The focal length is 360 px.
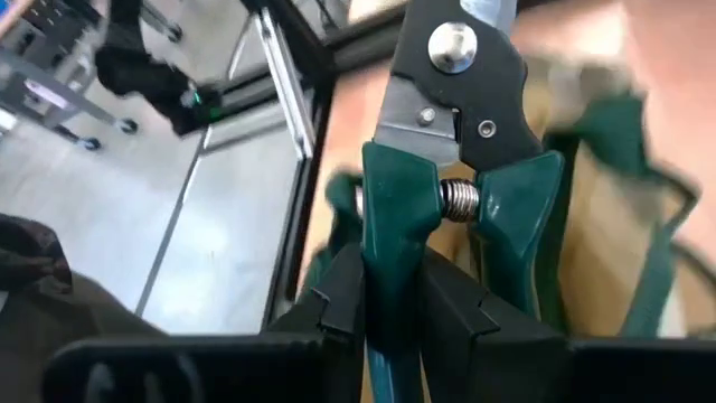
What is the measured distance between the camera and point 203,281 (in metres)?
1.722

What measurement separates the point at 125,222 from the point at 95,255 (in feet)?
0.981

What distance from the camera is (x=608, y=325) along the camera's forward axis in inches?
7.44

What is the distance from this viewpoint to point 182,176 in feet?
7.528

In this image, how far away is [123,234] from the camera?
7.636 ft

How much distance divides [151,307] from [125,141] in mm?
1848

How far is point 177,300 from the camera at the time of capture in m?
1.752

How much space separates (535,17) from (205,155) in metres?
2.249

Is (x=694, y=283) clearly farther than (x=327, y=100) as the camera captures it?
No

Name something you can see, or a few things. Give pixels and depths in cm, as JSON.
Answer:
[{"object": "green-handled pruning shears", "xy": [454, 67], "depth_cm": 9.6}]

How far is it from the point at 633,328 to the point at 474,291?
17.0 cm

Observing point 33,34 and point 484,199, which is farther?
point 33,34

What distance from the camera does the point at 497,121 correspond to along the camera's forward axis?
0.098 metres

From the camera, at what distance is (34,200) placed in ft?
11.235

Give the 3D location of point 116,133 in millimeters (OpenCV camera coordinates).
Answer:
(-2153, -591, 3252)

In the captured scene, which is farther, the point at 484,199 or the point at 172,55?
the point at 172,55

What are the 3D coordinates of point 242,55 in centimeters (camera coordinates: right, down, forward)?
(-83.9, -106.3, 267.5)

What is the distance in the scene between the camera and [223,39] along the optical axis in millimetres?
3013
